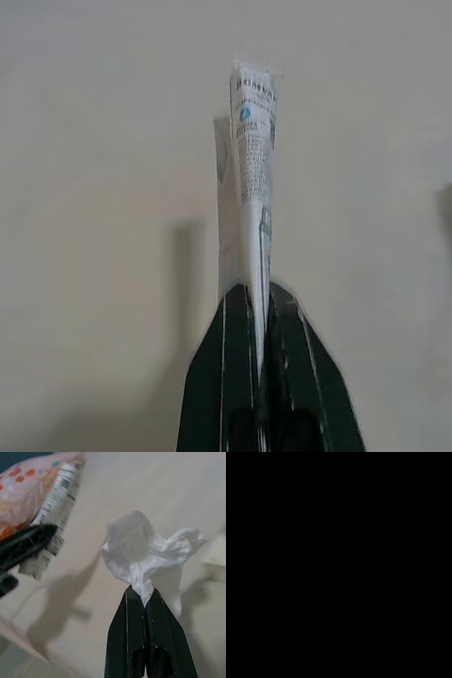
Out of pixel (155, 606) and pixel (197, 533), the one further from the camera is pixel (197, 533).
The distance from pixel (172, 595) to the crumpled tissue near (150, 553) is 3.1 centimeters.
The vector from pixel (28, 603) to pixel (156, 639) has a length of 28.6 centimeters.
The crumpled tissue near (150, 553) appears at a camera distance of 10.4 centimeters.
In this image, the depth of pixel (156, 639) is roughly 6.4 centimeters.
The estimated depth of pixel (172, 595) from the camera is 11.3 centimeters.
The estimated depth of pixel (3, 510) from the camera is 62.6 centimeters.
